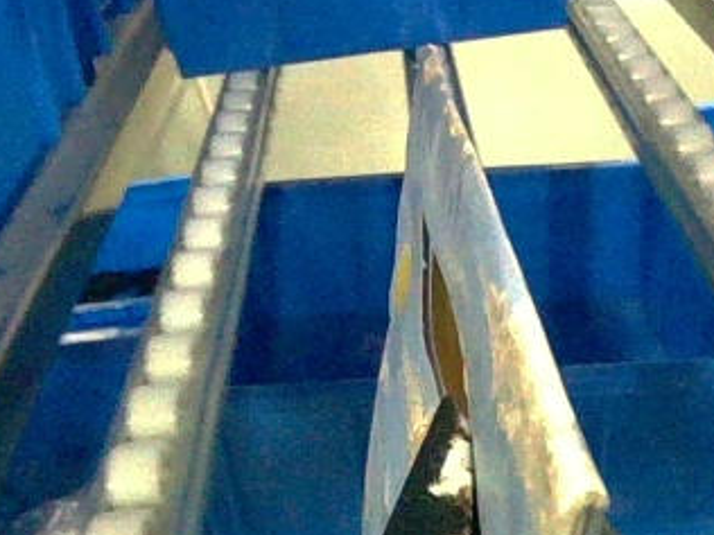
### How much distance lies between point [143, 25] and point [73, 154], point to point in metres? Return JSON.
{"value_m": 0.177}

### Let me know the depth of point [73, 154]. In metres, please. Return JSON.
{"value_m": 0.620}

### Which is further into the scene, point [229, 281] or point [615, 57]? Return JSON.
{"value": "point [615, 57]"}

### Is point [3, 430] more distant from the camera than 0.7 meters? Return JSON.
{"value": false}

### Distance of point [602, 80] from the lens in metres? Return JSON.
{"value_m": 0.688}

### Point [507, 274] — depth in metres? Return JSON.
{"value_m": 0.093}

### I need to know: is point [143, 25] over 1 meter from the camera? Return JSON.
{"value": false}

